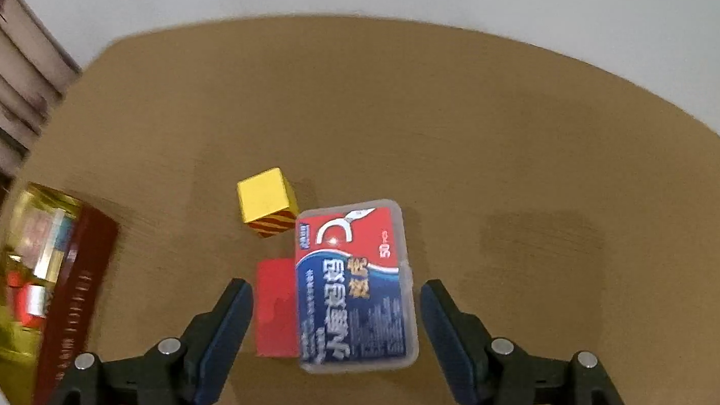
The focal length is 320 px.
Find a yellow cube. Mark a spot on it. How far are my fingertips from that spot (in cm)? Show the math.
Where the fingertips would meet: pixel (341, 283), depth ~ 12.9 cm
Yellow cube: pixel (267, 201), depth ~ 16.8 cm
Forward = object depth - fingertip depth = 16.8 - 12.9 = 3.9 cm
Right of the fingertips ~ -4.0 cm
Down from the fingertips ~ -3.4 cm
Straight-line distance = sqrt(forward**2 + right**2 + down**2) = sqrt(3.9**2 + (-4.0)**2 + (-3.4)**2) = 6.5 cm
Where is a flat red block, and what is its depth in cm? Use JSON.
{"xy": [277, 305], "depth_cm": 15.0}
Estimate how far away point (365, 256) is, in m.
0.14
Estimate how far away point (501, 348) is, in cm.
7.1
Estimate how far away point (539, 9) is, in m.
0.23
